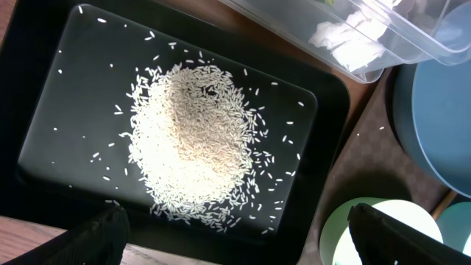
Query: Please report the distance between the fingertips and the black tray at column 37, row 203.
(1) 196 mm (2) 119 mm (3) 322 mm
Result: (1) 196 mm
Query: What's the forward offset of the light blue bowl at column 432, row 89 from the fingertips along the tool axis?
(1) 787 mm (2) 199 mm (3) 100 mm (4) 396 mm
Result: (2) 199 mm
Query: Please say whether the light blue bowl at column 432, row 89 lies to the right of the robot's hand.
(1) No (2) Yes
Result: (2) Yes
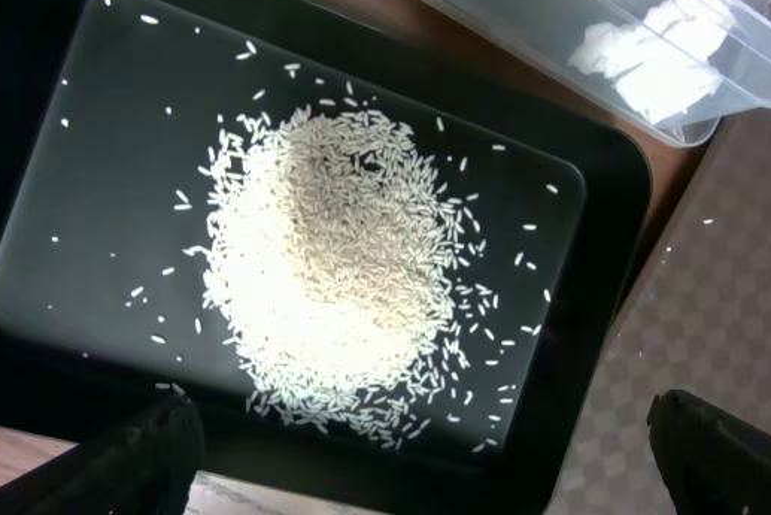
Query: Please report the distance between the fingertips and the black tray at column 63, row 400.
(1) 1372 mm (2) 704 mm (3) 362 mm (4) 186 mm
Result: (4) 186 mm
